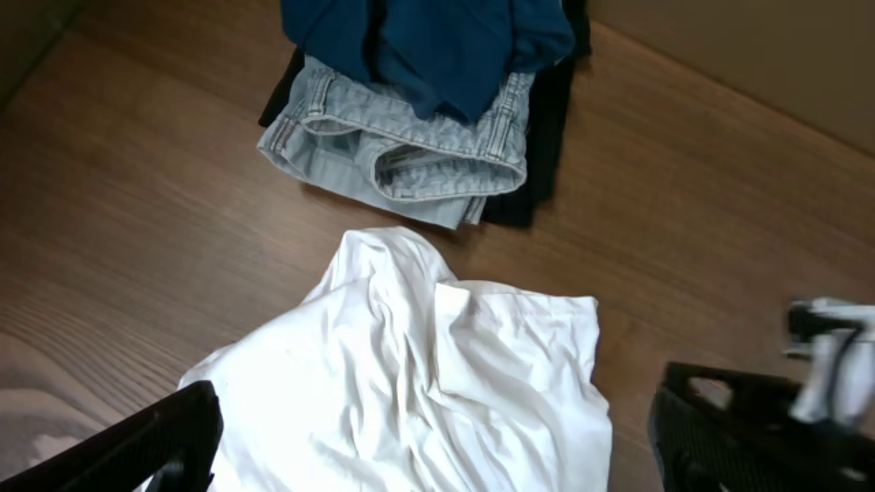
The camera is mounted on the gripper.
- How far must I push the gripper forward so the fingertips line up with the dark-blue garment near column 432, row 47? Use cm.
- Approximately 30.8cm.
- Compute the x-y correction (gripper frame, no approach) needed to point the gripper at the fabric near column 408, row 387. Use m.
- 0.024m to the left, then 0.188m down.
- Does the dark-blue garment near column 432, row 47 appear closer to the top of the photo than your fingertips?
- Yes.
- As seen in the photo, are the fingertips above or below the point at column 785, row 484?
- Above.
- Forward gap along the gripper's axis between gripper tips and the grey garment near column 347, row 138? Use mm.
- Approximately 317mm.
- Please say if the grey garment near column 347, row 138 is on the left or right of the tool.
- Left.
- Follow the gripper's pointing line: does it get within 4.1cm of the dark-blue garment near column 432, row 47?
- No.
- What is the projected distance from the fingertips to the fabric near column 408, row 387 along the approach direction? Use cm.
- Approximately 20.2cm.
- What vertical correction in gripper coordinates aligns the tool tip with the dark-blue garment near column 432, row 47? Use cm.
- 6.0cm up.
